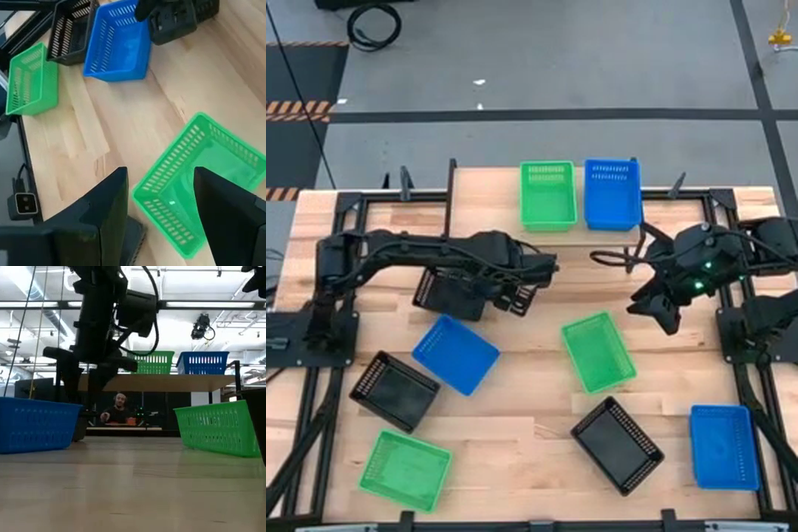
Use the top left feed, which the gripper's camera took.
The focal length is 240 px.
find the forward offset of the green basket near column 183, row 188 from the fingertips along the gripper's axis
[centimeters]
21.6 centimeters
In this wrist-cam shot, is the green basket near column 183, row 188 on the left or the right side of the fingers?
Right
